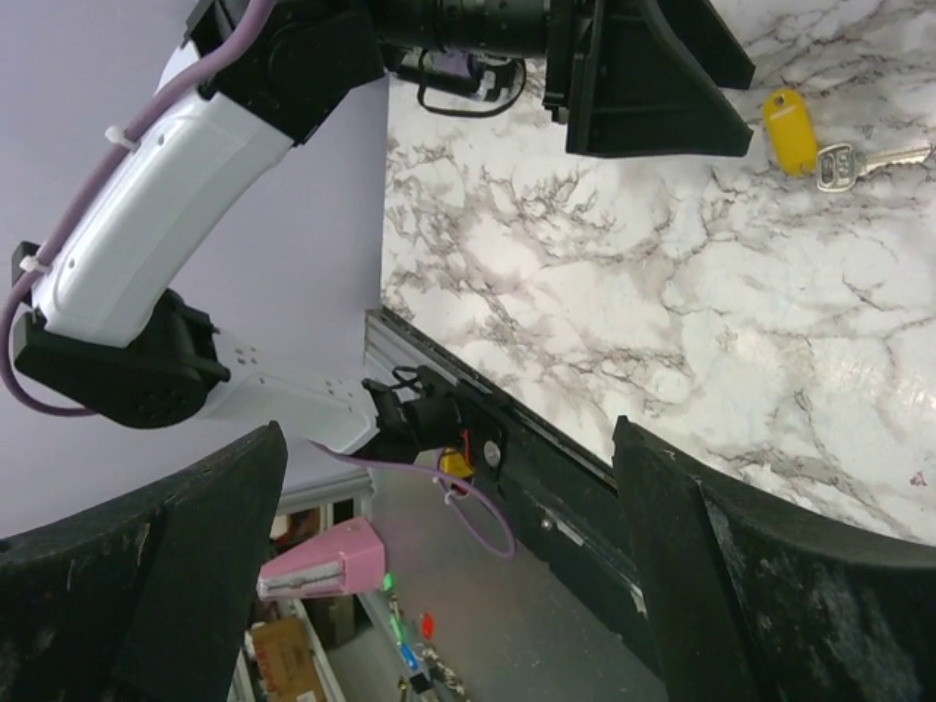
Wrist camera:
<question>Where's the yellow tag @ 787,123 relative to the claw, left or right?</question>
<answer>Confirmed: right.</answer>
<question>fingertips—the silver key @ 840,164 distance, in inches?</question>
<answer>Something like 11.4 inches.</answer>
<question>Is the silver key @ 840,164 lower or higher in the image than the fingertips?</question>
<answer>The silver key @ 840,164 is higher in the image.</answer>
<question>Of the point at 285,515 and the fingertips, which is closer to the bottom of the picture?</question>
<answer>The point at 285,515 is closer to the bottom edge than the fingertips.</answer>
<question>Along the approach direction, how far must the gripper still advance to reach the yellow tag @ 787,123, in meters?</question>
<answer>It's 0.222 meters.</answer>
